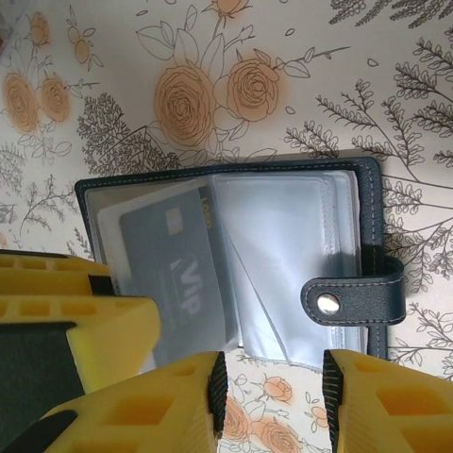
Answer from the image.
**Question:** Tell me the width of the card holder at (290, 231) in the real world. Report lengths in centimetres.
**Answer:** about 10.6 centimetres

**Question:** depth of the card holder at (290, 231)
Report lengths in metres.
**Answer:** about 0.162 metres

